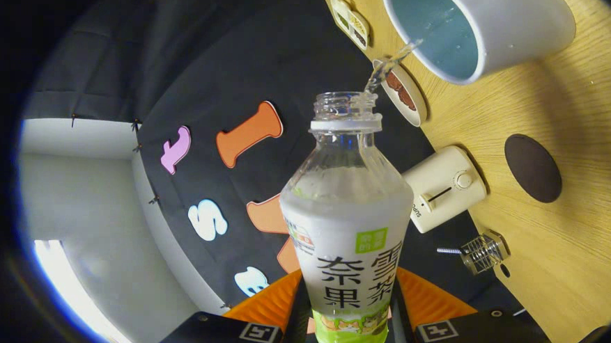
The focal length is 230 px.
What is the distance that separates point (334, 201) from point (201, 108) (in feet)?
3.321

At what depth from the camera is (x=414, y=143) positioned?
594mm

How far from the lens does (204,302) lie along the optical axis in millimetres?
1295

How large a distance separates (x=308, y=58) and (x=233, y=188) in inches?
24.10

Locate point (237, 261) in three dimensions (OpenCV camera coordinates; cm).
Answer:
(-32.0, 45.0, 91.1)

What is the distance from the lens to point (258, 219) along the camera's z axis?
0.806m

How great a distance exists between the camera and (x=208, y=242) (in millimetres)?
976

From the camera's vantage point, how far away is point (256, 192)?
81.4cm

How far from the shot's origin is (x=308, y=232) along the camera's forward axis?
87mm

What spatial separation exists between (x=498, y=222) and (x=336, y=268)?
0.466m

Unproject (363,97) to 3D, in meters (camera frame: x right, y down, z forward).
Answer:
(0.023, -0.036, 0.088)

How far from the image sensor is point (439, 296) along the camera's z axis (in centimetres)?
8.7

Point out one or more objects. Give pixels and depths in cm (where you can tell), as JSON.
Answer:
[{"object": "cup", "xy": [484, 19]}, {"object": "bottle", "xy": [347, 229], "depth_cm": 7.9}, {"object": "table", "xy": [595, 208]}, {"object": "thin clear stream", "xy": [389, 65]}]

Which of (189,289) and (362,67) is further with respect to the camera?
(189,289)

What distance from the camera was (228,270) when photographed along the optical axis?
3.122 feet

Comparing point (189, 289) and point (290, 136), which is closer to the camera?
point (290, 136)

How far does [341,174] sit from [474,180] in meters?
0.344

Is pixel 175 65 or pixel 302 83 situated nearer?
pixel 302 83
